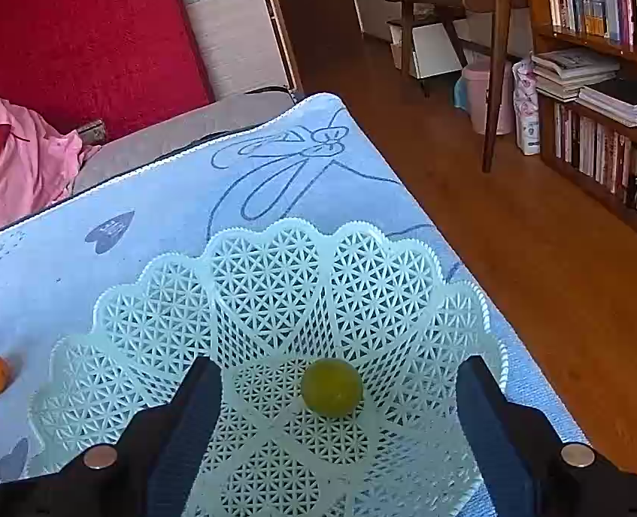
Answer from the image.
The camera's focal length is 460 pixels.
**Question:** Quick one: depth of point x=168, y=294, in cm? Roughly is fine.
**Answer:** About 26cm

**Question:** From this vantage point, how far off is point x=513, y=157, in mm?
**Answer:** About 1845mm

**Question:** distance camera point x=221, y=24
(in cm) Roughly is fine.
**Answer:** About 302cm

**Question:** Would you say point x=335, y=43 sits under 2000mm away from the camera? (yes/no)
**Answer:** No

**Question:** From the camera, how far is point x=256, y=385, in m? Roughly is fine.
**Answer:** About 0.24m

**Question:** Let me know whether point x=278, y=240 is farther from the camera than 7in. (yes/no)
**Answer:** Yes

